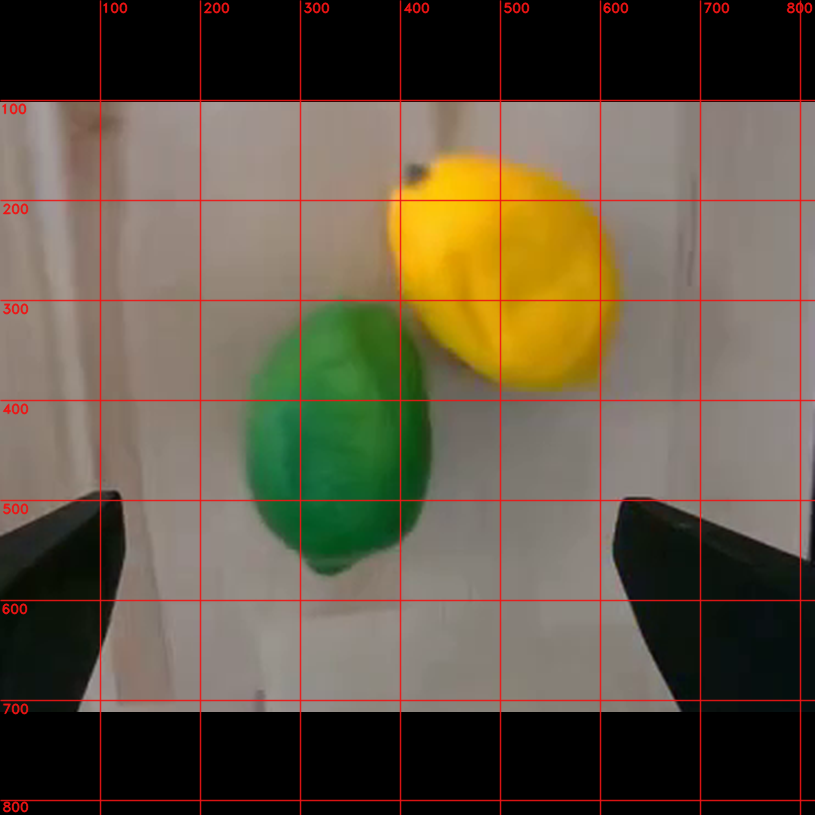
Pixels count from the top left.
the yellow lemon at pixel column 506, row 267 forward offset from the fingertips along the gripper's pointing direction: 0.066 meters.
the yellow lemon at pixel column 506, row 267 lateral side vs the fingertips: Right.
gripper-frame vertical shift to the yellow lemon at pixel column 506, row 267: Up by 0.030 meters.
